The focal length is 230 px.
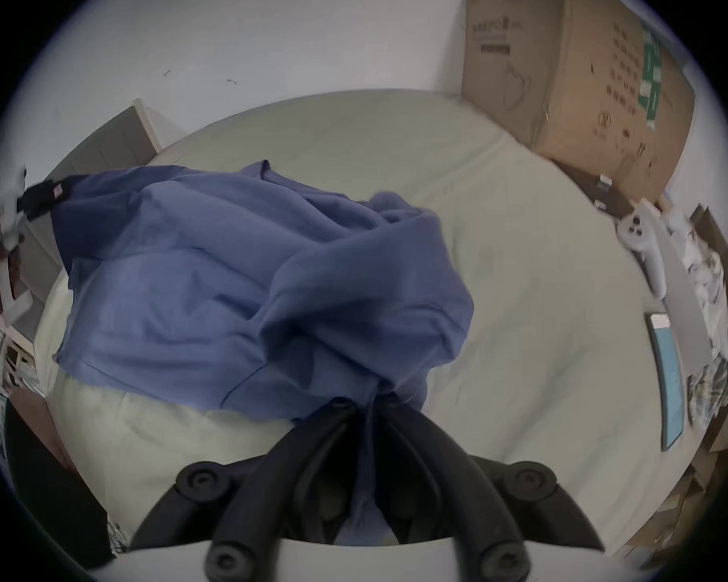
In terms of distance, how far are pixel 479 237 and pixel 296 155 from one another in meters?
0.27

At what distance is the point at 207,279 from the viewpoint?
15.8cm

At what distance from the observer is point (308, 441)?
0.209 ft

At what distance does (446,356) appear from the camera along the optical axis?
121 mm

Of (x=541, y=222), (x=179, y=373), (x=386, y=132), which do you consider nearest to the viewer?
(x=179, y=373)

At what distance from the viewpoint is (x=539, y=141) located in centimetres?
28.6

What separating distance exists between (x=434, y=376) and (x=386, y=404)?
0.131ft

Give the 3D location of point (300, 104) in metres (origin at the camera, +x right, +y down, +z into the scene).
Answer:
(-0.206, -0.604, 0.553)

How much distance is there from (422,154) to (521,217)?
0.15m

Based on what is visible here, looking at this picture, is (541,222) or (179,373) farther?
(541,222)

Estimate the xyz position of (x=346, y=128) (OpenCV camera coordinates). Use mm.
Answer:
(-32, -287, 335)

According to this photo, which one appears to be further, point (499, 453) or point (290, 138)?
point (290, 138)

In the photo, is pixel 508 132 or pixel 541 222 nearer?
pixel 541 222

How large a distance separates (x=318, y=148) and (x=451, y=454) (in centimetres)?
36.1

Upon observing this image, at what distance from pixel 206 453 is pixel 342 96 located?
87.5 cm

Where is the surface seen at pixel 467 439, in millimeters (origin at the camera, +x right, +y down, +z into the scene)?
(55, 79, 96)

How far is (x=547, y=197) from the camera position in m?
0.21

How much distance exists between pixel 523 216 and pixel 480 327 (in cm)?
15.0

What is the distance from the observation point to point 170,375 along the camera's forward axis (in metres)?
0.12

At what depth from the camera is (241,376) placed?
0.12m

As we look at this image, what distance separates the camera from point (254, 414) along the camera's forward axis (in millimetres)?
109

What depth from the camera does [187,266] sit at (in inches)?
6.50

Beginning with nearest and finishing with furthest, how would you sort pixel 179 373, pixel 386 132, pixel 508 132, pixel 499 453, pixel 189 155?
pixel 499 453 → pixel 179 373 → pixel 386 132 → pixel 508 132 → pixel 189 155
